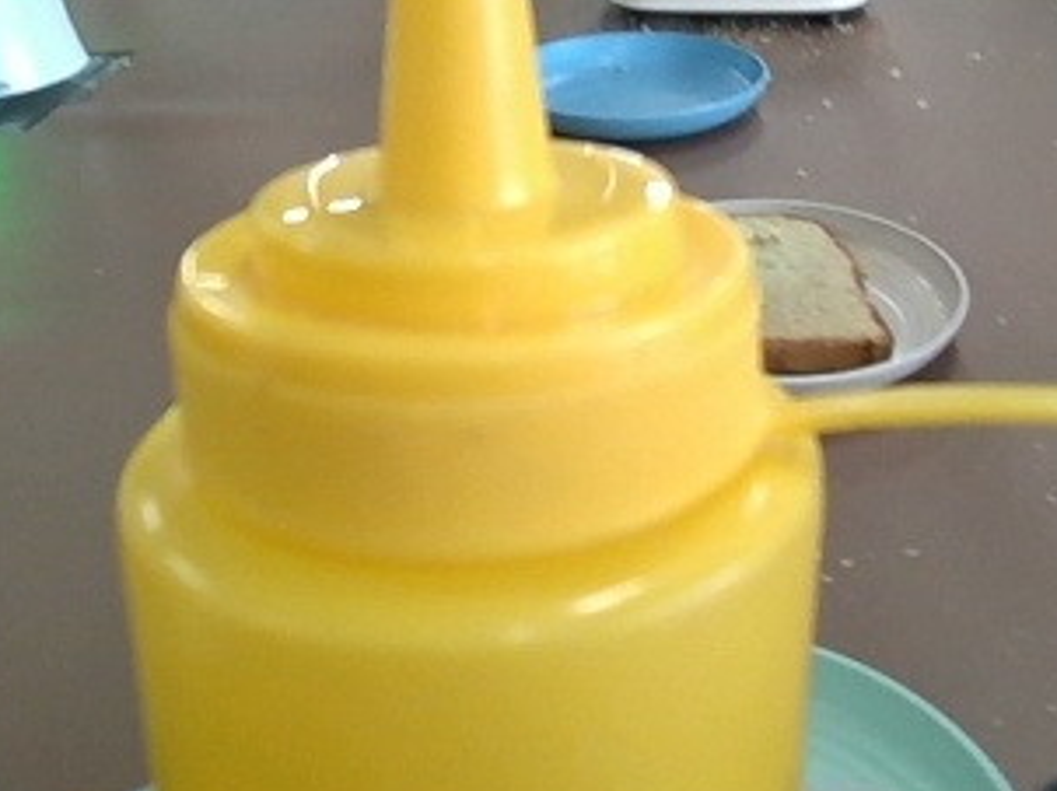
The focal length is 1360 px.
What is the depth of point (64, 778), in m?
0.434
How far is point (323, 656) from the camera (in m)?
0.077
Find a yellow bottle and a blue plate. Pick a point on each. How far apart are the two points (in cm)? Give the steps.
Yellow bottle: at (474, 491), depth ≈ 7.7 cm
Blue plate: at (638, 89), depth ≈ 101.6 cm
Difference in the image plane ≈ 11.9 cm
Depth difference = 101.6 − 7.7 = 93.9 cm
Distance = √(difference in the image plane² + depth difference²) = √(11.9² + 93.9²) = 94.7 cm
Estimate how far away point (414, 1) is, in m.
0.084
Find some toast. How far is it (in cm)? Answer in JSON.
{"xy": [817, 316], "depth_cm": 66.3}
